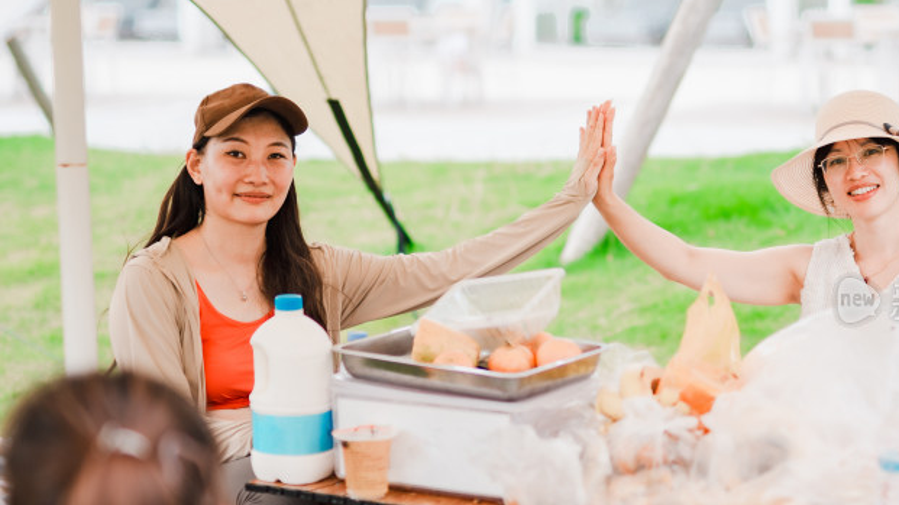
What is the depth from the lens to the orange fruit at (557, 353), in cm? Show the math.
Edges: (535, 360), (581, 349)
True size across the line of sight ≈ 9.2 cm
Size in pixels = √((581 - 535)² + (360 - 349)²) = 47 px
Focal length ≈ 1270 px
Distance = focal length × true size / size in pixels = 1270 × 9.2 / 47 = 248.6 cm
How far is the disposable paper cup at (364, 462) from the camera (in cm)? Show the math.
Edges: (363, 424), (363, 500)
True size across the line of sight ≈ 13.9 cm
Size in pixels = 500 - 424 = 76 px
Distance = focal length × true size / size in pixels = 1270 × 13.9 / 76 = 232.3 cm
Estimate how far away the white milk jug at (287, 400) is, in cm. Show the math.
Edges: (291, 293), (291, 484)
True size across the line of sight ≈ 36.5 cm
Size in pixels = 484 - 293 = 191 px
Distance = focal length × true size / size in pixels = 1270 × 36.5 / 191 = 242.7 cm
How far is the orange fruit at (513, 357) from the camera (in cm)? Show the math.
Edges: (486, 361), (534, 357)
True size across the line of sight ≈ 8.9 cm
Size in pixels = √((534 - 486)² + (361 - 357)²) = 48 px
Distance = focal length × true size / size in pixels = 1270 × 8.9 / 48 = 235.5 cm
